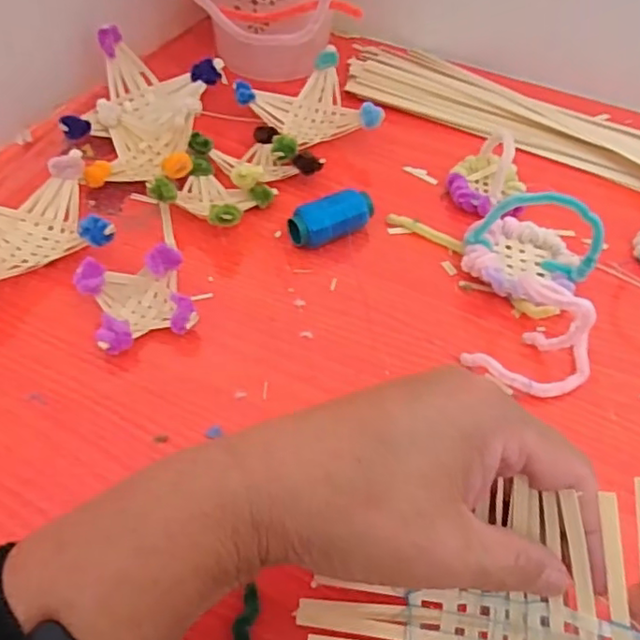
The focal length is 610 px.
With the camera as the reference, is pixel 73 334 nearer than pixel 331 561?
No

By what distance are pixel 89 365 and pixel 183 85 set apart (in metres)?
0.246

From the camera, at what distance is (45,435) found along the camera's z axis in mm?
297

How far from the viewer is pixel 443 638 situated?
0.228m

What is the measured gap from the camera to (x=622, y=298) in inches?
14.83

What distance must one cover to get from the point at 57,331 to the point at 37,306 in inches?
0.94

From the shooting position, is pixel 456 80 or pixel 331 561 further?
pixel 456 80

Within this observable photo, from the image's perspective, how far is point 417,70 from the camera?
1.664 feet

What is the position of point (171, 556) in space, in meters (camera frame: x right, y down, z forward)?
(-0.043, 0.069, 0.177)

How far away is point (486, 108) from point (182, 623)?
0.426 m

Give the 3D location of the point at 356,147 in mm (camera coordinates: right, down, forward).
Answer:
(27, -127, 450)

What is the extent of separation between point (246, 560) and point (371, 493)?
0.149ft

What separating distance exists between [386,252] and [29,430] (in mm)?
227

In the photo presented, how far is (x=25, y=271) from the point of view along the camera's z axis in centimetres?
35.9

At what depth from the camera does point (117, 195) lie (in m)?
0.402

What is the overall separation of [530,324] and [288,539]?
0.230 m

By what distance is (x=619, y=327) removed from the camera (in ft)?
1.189

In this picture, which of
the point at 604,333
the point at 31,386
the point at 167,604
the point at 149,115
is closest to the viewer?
the point at 167,604

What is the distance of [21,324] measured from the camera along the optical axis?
343 mm

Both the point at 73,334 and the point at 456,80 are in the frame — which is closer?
the point at 73,334

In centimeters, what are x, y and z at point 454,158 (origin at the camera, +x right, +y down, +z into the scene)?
(9.8, -11.8, 44.6)

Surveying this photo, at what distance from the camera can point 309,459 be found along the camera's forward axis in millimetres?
185

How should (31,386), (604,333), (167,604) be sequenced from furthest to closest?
(604,333) > (31,386) > (167,604)
